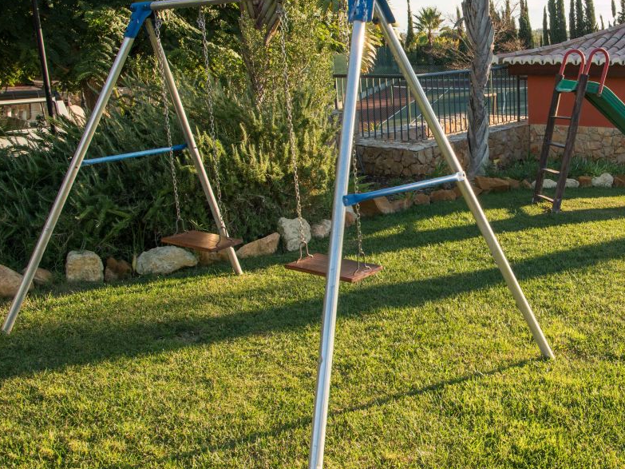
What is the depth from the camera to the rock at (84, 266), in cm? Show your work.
Edge pixels: (65, 266), (103, 266)
Real span across the view ≈ 33.7 cm
Apparent span = 103 − 65 = 38 px
Focal length ≈ 660 px
Distance from the camera = focal length × real span / apparent span = 660 × 33.7 / 38 = 585.3 cm
